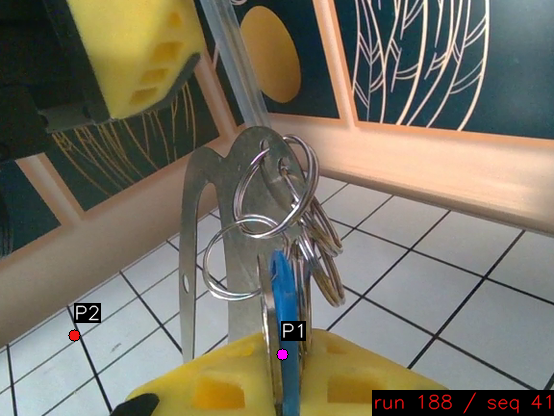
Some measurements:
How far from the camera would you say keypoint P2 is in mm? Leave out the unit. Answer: 576
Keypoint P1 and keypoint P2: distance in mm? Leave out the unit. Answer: 623
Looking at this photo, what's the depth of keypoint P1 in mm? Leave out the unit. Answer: 64
